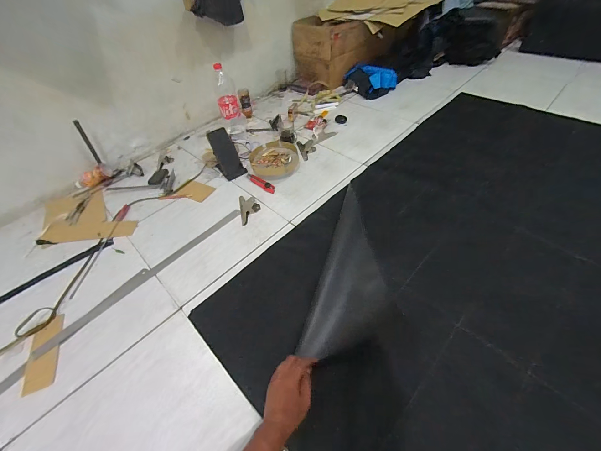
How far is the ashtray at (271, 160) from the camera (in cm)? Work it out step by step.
Opposite edges: (249, 160), (300, 160)
Real span parallel to the image plane ≈ 19.9 cm
Span in the image = 300 − 249 = 51 px
Focal length ≈ 270 px
Distance = focal length × real span ÷ span in the image = 270 × 19.9 ÷ 51 = 105.4 cm
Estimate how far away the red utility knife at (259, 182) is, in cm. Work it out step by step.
Opposite edges: (247, 176), (274, 190)
Real span parallel to the image plane ≈ 11.6 cm
Span in the image = √((274 − 247)² + (190 − 176)²) = 30 px
Distance = focal length × real span ÷ span in the image = 270 × 11.6 ÷ 30 = 104.4 cm
